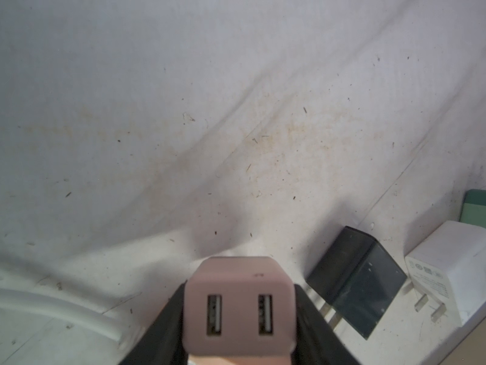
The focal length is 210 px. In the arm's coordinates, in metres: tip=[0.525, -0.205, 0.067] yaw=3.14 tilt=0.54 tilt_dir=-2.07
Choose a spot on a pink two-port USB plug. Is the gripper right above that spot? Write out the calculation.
Pink two-port USB plug: at (240, 315)
Where the gripper would land: (243, 296)
Offset right in the picture ≈ -0.008 m
Offset up in the picture ≈ 0.008 m (measured parallel to the ground, though from here the point appears below the landing spot)
Picture right, in the arm's axes = (cos(yaw), sin(yaw)) = (cos(3.14), sin(3.14)) = (-1.000, 0.002)
Picture up, in the arm's axes = (-sin(yaw), cos(yaw)) = (-0.002, -1.000)
Move = offset right · picture right + offset up · picture up = -0.008 · (-1.000, 0.002) + 0.008 · (-0.002, -1.000) = (0.008, -0.008) m
New position = tip + move = (0.525, -0.205) + (0.008, -0.008) = (0.533, -0.213) m
Length of the move = √(0.008² + (-0.008)²) = 0.011 m
Lined up (within 0.02 m)? 0.011 < 0.02, so yes
